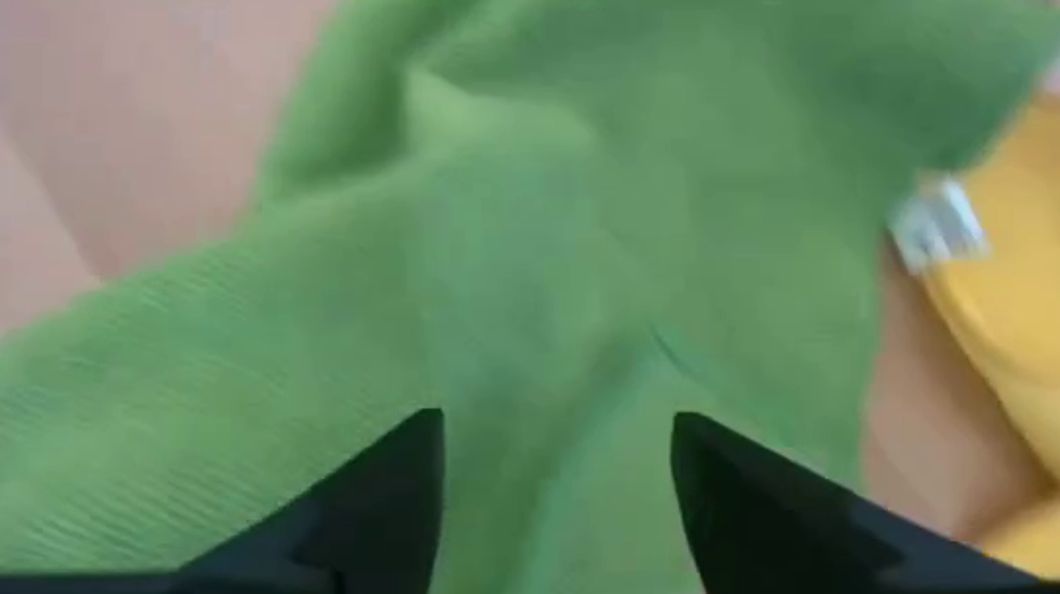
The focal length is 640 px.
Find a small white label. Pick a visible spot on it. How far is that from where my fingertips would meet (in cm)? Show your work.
Where the fingertips would meet: at (574, 439), depth ≈ 10.9 cm
Small white label: at (937, 227), depth ≈ 17.0 cm
Forward = object depth - fingertip depth = 17.0 - 10.9 = 6.1 cm
Right of the fingertips ≈ 10.5 cm
Down from the fingertips ≈ -4.7 cm
Straight-line distance = sqrt(forward^2 + right^2 + down^2) = sqrt(6.1^2 + 10.5^2 + (-4.7)^2) = 13.0 cm
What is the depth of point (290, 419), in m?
0.12
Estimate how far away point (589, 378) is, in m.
0.15
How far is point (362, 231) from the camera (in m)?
0.13
